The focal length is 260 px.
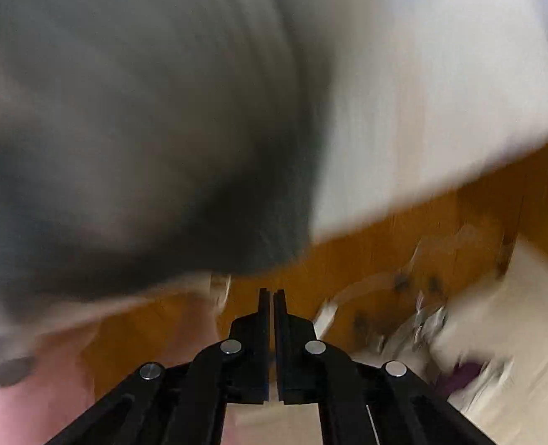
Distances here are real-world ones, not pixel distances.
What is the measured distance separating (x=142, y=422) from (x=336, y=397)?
0.167ft

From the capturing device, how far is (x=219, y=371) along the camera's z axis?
0.214 feet

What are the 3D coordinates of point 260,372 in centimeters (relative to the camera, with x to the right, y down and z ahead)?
(-0.4, 4.6, 7.1)

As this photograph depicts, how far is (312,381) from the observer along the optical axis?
2.68 inches

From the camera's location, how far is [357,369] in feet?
0.213

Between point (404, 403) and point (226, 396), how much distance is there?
0.051 m

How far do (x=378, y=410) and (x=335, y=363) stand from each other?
22mm

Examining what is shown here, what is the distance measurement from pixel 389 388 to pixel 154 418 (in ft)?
0.223

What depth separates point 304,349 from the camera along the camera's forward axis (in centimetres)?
7.9

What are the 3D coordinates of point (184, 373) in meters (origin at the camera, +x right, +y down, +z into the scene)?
(-0.029, 0.048, 0.070)

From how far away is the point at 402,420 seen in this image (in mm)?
46

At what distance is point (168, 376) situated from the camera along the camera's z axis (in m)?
0.066

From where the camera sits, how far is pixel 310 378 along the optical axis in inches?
2.72

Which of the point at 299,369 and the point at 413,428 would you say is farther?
the point at 299,369

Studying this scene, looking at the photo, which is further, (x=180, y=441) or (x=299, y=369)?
(x=299, y=369)

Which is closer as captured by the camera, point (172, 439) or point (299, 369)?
point (172, 439)

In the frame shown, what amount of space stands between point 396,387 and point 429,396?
0.46 inches

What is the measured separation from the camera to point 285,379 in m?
0.068

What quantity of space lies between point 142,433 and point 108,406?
0.047ft

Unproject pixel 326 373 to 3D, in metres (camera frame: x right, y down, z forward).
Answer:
(0.016, 0.044, 0.066)

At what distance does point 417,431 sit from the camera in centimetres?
4.1
